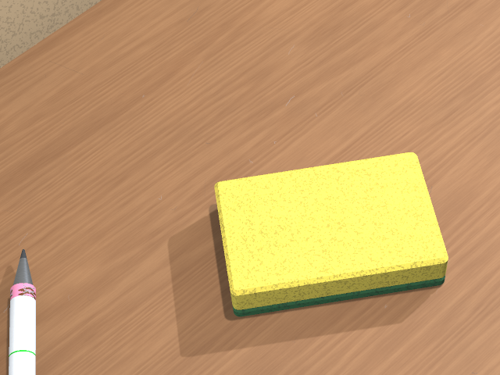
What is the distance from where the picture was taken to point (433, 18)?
63.8 cm

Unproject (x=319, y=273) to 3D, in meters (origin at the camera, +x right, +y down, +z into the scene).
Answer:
(0.034, 0.042, 0.507)

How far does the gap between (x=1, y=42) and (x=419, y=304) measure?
0.975 feet

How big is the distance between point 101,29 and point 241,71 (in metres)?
0.098

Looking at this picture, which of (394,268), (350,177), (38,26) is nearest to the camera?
(394,268)

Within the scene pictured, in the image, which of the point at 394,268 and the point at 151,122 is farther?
the point at 151,122

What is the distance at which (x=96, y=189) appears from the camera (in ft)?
1.891

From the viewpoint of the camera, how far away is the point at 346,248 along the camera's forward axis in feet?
1.687

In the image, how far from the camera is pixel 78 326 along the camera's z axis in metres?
0.525

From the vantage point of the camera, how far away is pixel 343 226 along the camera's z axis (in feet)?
1.713

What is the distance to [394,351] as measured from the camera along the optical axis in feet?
1.658

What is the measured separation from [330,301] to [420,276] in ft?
0.155

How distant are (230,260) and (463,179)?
0.142 meters

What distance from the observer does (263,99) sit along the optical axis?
23.93 inches

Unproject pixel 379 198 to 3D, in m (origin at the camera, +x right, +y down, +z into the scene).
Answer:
(0.067, 0.006, 0.531)

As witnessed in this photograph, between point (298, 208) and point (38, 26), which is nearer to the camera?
point (298, 208)

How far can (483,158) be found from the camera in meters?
0.572

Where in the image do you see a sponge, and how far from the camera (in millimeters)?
(329, 234), 520 millimeters
